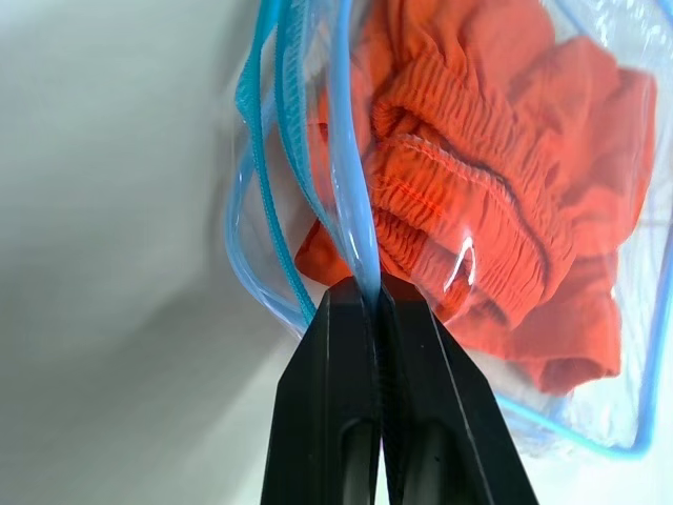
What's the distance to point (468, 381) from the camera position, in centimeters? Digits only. 6.4
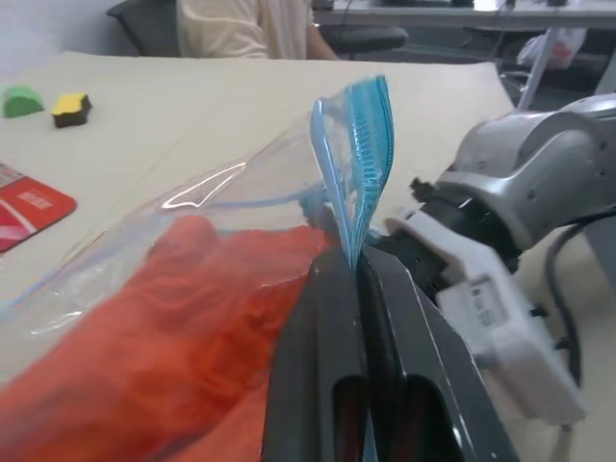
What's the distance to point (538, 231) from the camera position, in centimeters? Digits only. 19.1
